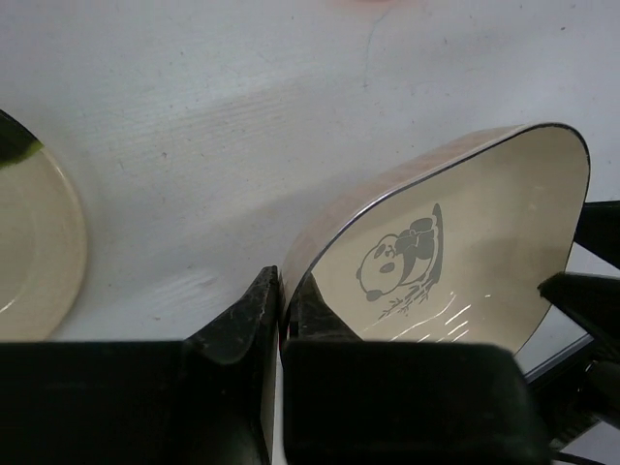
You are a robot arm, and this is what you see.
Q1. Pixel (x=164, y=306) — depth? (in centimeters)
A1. Around 23.4 centimeters.

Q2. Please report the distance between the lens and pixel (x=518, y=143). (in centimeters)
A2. Around 15.6 centimeters.

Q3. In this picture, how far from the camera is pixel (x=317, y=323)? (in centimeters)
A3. Around 9.1 centimeters.

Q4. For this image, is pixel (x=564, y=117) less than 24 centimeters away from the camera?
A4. No.

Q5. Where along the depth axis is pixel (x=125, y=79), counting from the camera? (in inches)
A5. Around 8.2 inches.

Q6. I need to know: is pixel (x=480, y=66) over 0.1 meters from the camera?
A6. Yes.

